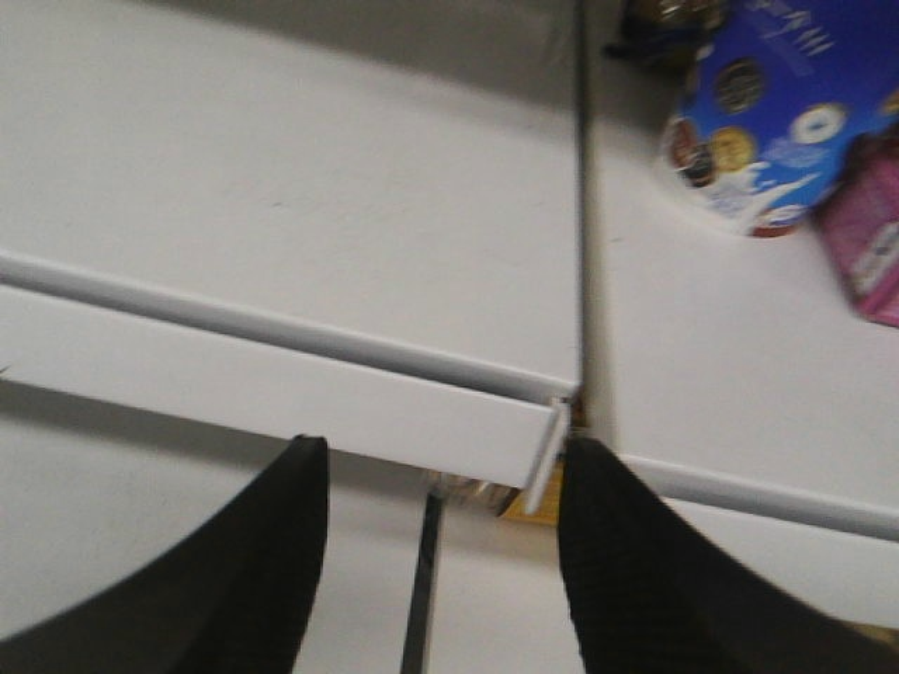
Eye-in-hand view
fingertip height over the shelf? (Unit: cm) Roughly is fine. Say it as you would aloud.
Four centimetres
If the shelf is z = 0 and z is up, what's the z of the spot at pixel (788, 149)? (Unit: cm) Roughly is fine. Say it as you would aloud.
Four centimetres
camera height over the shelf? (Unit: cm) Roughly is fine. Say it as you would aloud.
Fourteen centimetres
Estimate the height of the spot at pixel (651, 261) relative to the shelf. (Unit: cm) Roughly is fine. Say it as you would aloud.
Zero centimetres
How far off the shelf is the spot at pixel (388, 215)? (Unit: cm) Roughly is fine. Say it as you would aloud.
Zero centimetres
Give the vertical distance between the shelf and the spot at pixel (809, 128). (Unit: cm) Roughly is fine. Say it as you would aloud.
Five centimetres
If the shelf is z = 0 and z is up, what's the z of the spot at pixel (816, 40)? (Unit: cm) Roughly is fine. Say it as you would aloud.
Eight centimetres
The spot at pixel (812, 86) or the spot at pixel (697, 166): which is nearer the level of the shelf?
The spot at pixel (697, 166)
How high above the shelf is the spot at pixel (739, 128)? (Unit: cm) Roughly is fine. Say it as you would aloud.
Four centimetres
